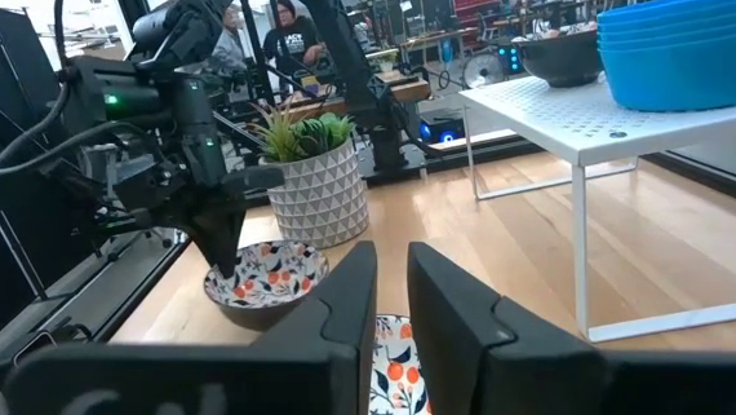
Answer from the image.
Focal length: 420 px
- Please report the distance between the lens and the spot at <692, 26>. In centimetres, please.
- About 27.1 cm.
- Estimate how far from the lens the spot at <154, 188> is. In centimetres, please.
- About 35.4 cm.
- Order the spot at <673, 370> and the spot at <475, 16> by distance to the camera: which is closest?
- The spot at <673, 370>.
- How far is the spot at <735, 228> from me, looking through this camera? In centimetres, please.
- About 43.6 cm.
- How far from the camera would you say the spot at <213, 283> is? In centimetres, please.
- About 41.7 cm.
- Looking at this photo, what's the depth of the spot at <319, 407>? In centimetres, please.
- About 3.5 cm.
